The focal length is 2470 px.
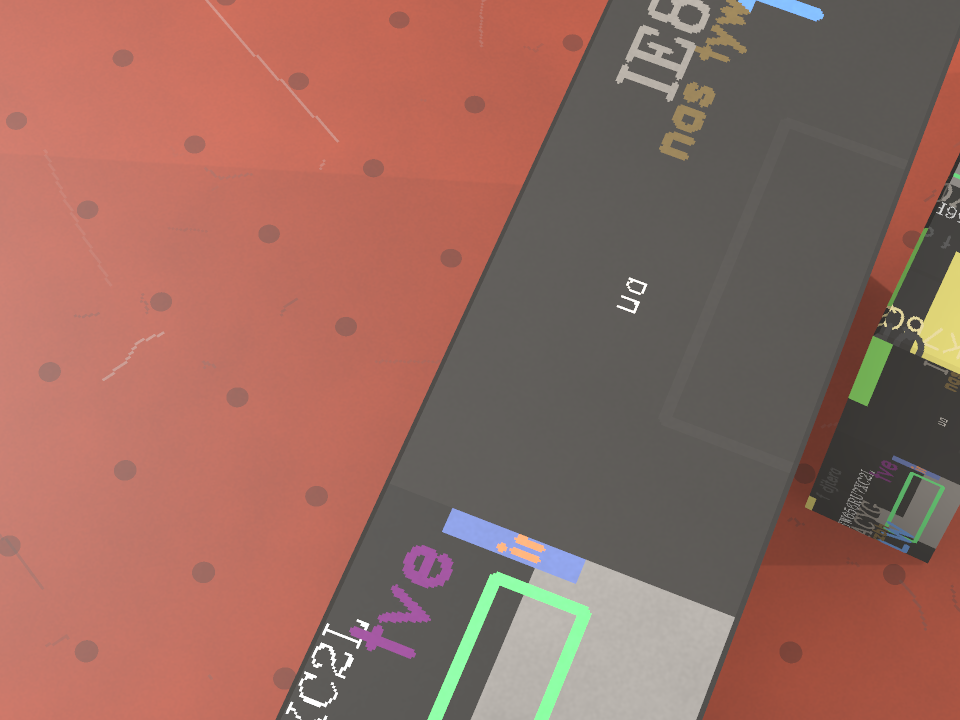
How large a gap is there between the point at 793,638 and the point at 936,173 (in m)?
0.123

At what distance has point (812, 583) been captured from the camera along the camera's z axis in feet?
1.737

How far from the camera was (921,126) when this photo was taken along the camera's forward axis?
1.294ft

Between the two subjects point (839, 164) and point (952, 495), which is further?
point (952, 495)

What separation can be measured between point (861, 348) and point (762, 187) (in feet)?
0.573

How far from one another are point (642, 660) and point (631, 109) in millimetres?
93

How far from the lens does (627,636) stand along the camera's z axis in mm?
353

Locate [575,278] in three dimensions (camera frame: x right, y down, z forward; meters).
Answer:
(0.015, -0.013, 0.379)

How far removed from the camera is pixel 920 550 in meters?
0.528

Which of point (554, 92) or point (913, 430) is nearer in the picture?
point (913, 430)

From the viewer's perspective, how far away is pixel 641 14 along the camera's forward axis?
0.402 metres

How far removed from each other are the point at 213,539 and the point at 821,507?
0.430ft

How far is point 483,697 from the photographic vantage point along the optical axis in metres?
0.348

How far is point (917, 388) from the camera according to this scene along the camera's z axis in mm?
473

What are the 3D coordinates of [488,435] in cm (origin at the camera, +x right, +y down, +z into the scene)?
(0.1, 1.1, 36.6)

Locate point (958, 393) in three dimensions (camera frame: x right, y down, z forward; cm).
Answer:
(9.1, 0.6, 46.8)

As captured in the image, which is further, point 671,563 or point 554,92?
point 554,92

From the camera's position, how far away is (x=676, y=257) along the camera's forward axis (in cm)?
38.2

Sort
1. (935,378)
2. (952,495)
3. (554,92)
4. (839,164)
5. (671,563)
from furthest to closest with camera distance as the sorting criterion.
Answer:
(554,92), (952,495), (935,378), (839,164), (671,563)

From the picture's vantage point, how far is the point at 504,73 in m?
0.585

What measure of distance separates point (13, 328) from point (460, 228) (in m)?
0.103

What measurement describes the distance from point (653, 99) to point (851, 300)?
0.046 metres

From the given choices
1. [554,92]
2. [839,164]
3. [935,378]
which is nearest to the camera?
[839,164]
